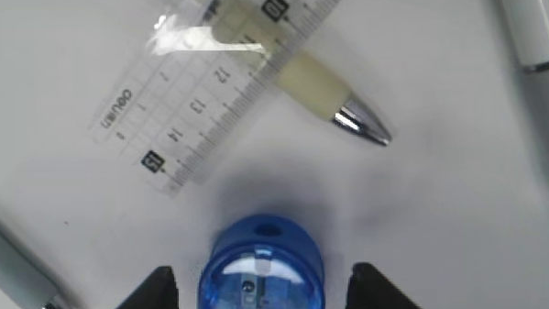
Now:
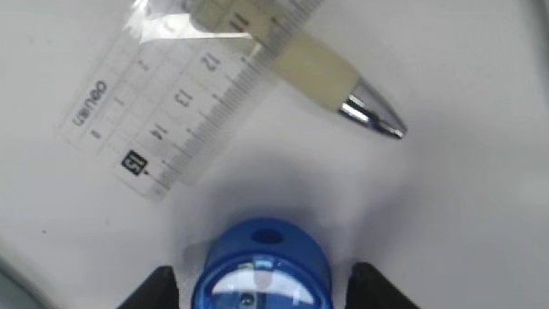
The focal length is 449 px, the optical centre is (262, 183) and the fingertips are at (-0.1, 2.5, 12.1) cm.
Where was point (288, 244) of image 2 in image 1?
[285, 237]
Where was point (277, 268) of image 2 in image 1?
[275, 257]
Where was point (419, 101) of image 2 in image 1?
[403, 112]
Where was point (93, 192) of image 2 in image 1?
[113, 188]
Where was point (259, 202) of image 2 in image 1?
[262, 200]
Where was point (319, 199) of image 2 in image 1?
[315, 197]
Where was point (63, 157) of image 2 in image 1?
[89, 157]
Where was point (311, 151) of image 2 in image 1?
[308, 155]
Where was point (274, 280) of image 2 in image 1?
[272, 267]
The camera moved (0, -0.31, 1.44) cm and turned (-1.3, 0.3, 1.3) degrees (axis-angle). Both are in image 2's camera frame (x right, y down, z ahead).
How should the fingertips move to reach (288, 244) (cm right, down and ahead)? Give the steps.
In image 1: (285, 237)
Lens distortion: small
Without the rotation = (285, 237) rotated by (1.3, -0.3, -1.3) degrees = (284, 226)
Shift in y = 226 - 244 = -18 px
Pixels from centre = 226 - 183 = 43 px
Depth = (focal length * move down - pixels from centre * move ahead) / shift = (449 * (-0.31) - 43 * 1.44) / (-18) = (-139.19 - 61.92) / (-18) = -201.11 / (-18) = 11.2 cm
Right of the camera = (x - centre x) * depth / focal length = (288 - 262) * 11.2 / 449 = 0.6 cm
Down from the camera = (y - centre y) * depth / focal length = (244 - 183) * 11.2 / 449 = 1.5 cm
From the fingertips = (right, down, depth) - fingertips = (0.6, 1.5, 11.2) - (-0.1, 2.5, 12.1) = (0.7, -1.0, -0.9) cm
If I closed now, would that point be between the fingertips? maybe
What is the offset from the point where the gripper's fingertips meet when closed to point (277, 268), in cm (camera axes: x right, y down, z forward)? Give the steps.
In image 1: (275, 257)
Lens distortion: small
Without the rotation = (275, 257) rotated by (1.3, -0.3, -1.3) degrees = (274, 246)
Shift in y = 246 - 268 = -22 px
Pixels from centre = 246 - 183 = 63 px
Depth = (focal length * move down - pixels from centre * move ahead) / shift = (449 * (-0.31) - 63 * 1.44) / (-22) = (-139.19 - 90.72) / (-22) = -229.91 / (-22) = 10.5 cm
Right of the camera = (x - centre x) * depth / focal length = (277 - 262) * 10.5 / 449 = 0.4 cm
Down from the camera = (y - centre y) * depth / focal length = (268 - 183) * 10.5 / 449 = 2.0 cm
From the fingertips = (right, down, depth) - fingertips = (0.4, 2.0, 10.5) - (-0.1, 2.5, 12.1) = (0.5, -0.5, -1.6) cm
If I closed now, would that point be between the fingertips? maybe
